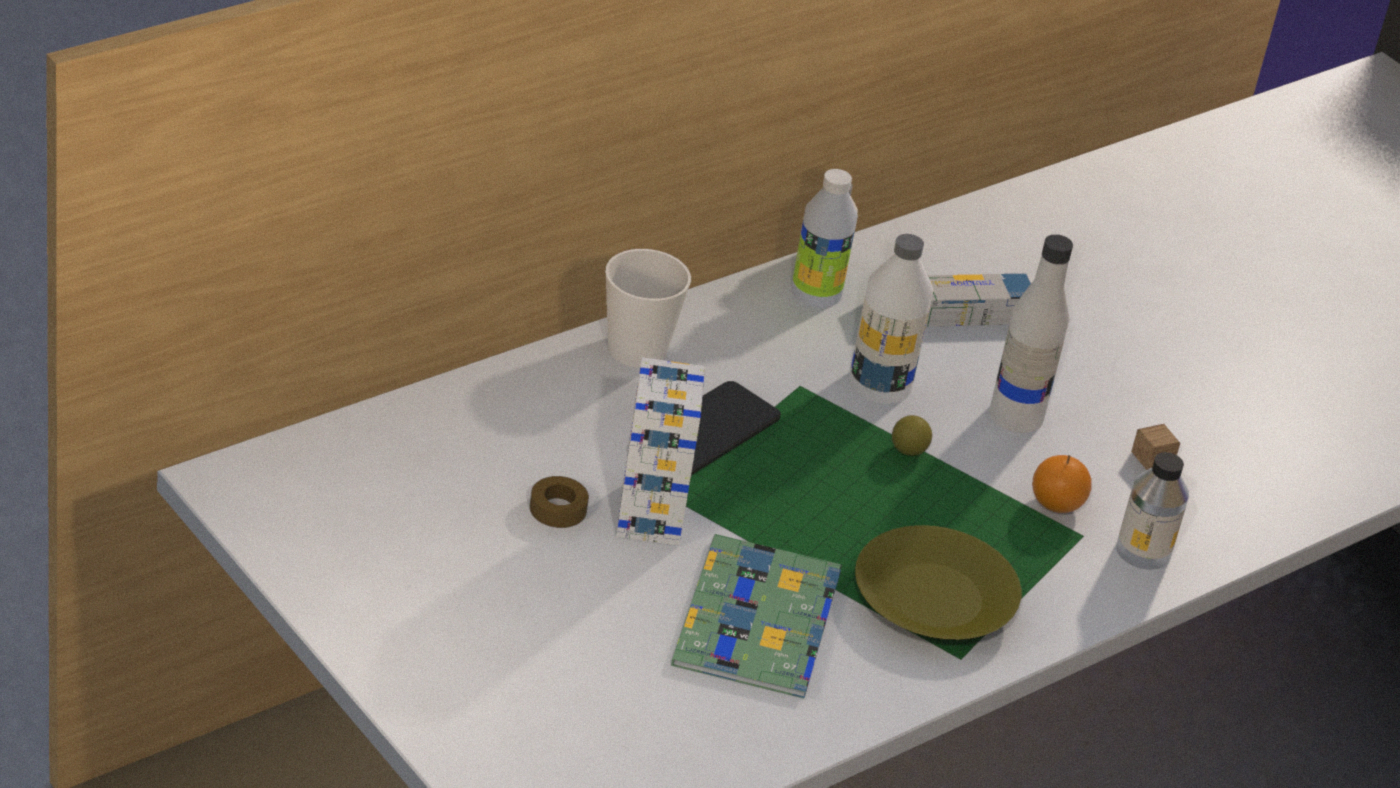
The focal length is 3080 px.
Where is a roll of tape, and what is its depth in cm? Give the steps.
Position in the image: (559, 491)
Endpoints: (530, 502), (587, 502)
Span in pixels = 587 - 530 = 57 px
Actual span ≈ 5.7 cm
Distance = focal length * actual span / span in pixels = 3080 * 5.7 / 57 = 308.0 cm
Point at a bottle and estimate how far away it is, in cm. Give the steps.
Position in the image: (1154, 514)
Endpoints: (1128, 502), (1182, 518)
Span in pixels = sqrt((1182 - 1128)^2 + (518 - 502)^2) = 56 px
Actual span ≈ 5.6 cm
Distance = focal length * actual span / span in pixels = 3080 * 5.6 / 56 = 308.0 cm
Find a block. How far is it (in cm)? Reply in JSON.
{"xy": [1153, 444], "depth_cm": 327.1}
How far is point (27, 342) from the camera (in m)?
4.223
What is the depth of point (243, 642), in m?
3.636
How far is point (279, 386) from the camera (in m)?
3.420
